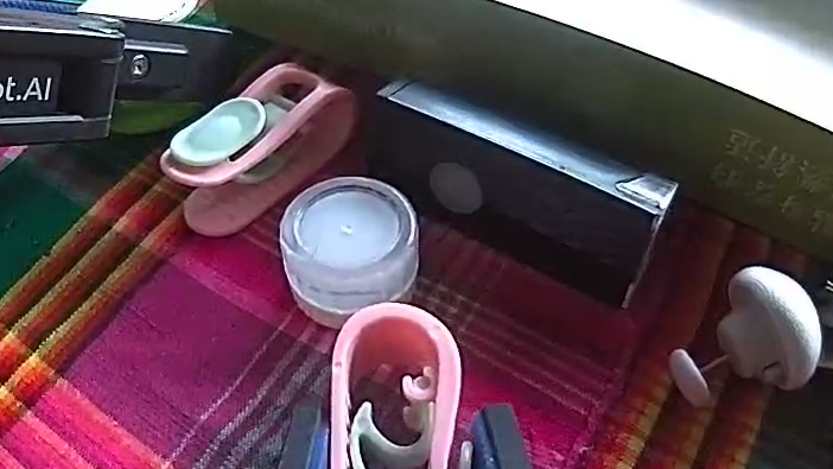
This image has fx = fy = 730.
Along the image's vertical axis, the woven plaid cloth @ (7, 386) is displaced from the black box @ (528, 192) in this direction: down.
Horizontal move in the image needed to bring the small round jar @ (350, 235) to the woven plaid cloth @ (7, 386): left.
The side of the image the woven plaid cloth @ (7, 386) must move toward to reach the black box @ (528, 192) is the right.
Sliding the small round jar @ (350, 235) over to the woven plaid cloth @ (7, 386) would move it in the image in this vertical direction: down.
